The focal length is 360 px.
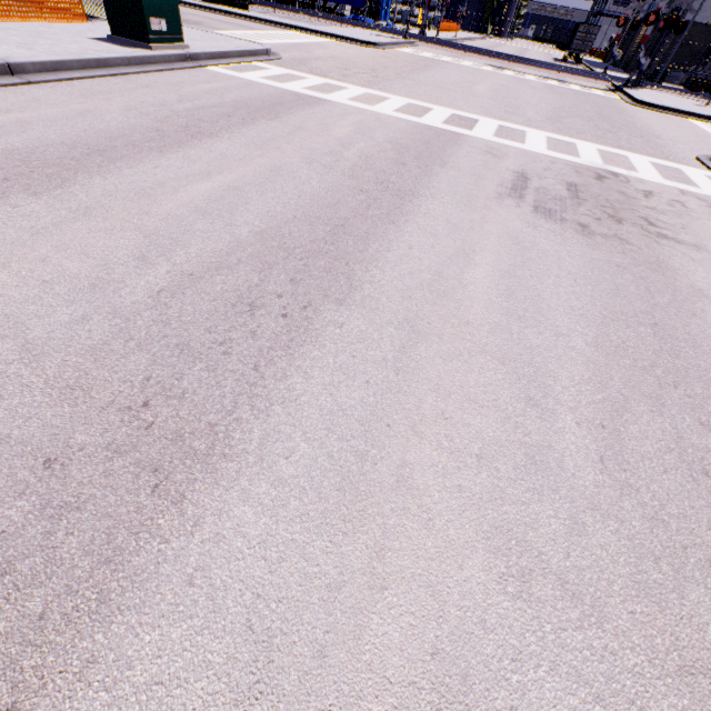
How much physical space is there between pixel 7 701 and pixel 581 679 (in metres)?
2.39

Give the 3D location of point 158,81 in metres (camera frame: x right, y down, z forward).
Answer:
(-4.69, -6.52, 8.46)

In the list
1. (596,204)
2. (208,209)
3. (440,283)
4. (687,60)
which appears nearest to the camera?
(440,283)

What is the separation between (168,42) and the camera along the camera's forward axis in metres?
10.1

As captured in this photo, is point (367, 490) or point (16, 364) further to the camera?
point (16, 364)

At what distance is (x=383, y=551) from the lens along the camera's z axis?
1901mm

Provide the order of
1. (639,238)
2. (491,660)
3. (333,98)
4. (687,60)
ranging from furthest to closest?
1. (687,60)
2. (333,98)
3. (639,238)
4. (491,660)

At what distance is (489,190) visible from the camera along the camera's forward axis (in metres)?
6.26

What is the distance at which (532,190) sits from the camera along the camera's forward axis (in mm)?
6598

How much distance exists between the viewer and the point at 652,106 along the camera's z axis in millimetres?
19203

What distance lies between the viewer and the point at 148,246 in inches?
142

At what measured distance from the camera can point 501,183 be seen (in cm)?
662

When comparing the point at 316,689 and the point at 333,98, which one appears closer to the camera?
the point at 316,689

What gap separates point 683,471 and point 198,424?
11.1 ft

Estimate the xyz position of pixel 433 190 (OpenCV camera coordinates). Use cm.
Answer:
(129, -272, 587)

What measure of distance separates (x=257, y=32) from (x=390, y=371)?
24.4m

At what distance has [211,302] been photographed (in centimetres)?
312

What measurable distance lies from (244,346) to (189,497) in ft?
3.97

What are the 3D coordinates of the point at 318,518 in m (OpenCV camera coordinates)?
(-0.21, 0.90, 1.97)

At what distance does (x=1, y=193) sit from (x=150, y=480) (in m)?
4.17

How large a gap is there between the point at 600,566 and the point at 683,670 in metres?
0.49

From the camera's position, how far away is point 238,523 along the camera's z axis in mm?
1898

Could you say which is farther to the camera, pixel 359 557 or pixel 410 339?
pixel 410 339
